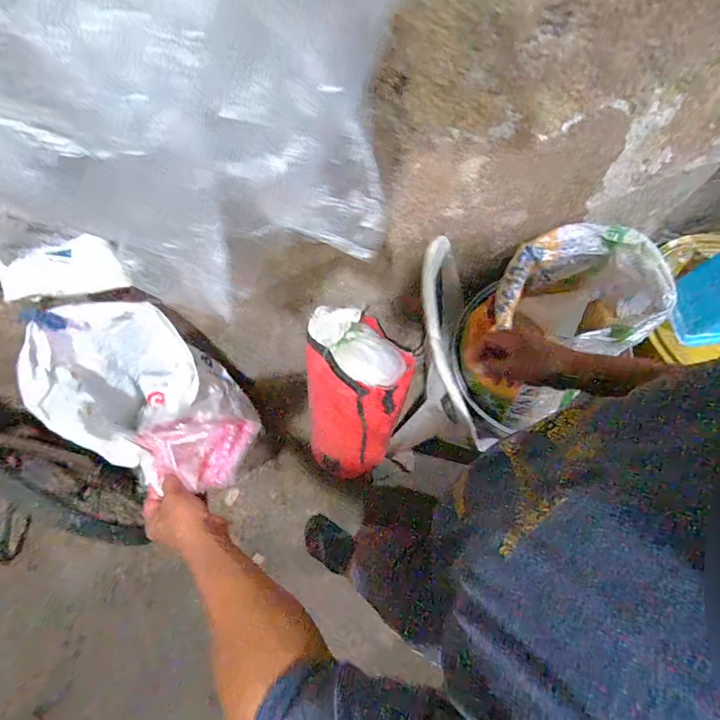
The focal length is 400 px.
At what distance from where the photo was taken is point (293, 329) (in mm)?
1091

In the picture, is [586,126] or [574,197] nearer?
[586,126]

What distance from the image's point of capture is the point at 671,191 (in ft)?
2.878

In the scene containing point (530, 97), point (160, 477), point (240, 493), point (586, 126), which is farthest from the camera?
point (240, 493)

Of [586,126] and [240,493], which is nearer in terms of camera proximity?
[586,126]

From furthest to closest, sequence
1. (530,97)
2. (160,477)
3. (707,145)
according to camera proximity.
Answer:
(707,145)
(530,97)
(160,477)

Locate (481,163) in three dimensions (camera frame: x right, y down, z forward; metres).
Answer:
(0.198, -0.318, 0.688)

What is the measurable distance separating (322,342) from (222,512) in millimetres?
741

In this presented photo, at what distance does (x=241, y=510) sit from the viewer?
1305mm

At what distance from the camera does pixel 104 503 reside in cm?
102.2

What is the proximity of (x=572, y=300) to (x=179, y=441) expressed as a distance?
75.5 cm

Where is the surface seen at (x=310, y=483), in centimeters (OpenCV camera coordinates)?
(-18.1, 44.9, 141.8)

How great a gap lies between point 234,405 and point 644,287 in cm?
99.2

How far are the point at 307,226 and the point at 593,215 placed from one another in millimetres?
735

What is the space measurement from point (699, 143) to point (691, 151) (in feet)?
0.052

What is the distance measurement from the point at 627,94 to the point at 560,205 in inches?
8.38

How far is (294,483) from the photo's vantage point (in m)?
1.398

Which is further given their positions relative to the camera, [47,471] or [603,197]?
[47,471]

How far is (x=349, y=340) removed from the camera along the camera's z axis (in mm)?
920

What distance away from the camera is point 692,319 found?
944 millimetres

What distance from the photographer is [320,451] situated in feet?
3.838

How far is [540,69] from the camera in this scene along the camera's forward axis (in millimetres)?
562

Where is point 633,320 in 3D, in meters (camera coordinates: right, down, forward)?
(0.438, -0.061, 0.657)
